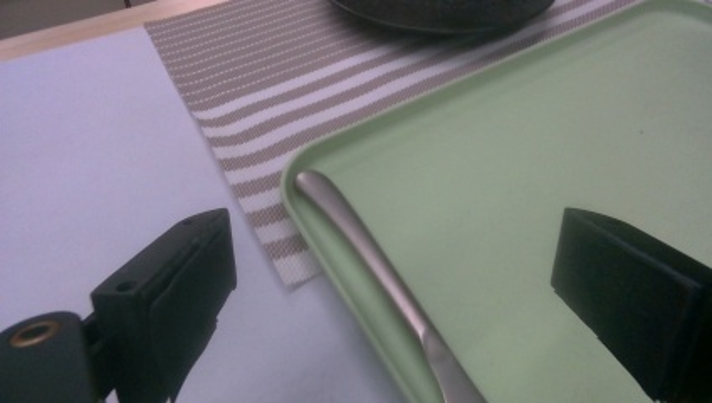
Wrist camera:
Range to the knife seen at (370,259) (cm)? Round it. Its depth is about 18 cm.
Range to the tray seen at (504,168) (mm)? 209 mm or so.
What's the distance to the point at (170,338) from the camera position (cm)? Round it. It's 6 cm away.
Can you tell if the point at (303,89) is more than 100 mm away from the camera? yep
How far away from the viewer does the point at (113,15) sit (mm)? About 378 mm.
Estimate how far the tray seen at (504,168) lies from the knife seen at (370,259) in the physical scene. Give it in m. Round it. Somewhere around 0.10 m.
